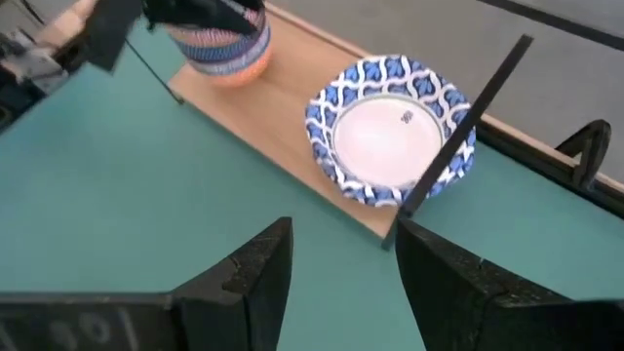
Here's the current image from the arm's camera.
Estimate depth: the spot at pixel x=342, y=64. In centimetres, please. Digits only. 47.6
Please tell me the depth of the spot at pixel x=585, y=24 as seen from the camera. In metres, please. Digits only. 1.470
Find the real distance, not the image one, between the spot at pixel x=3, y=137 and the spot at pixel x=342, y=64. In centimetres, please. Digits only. 60.0
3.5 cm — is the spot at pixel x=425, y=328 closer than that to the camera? No.
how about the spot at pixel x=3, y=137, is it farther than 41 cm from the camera Yes.
